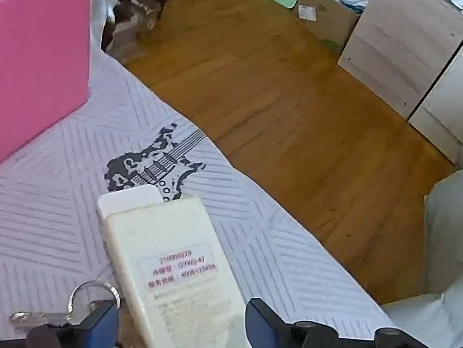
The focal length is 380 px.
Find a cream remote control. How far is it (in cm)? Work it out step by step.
Pixel: (181, 293)
Endpoints: (136, 326), (236, 284)
Size in the image = √((236 - 136)² + (326 - 284)²) = 108 px
True size ≈ 5.6 cm
Distance = focal length · true size / size in the image = 380 · 5.6 / 108 = 19.7 cm
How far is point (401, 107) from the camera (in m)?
1.525
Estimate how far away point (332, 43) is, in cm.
169.3
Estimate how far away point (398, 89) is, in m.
1.486
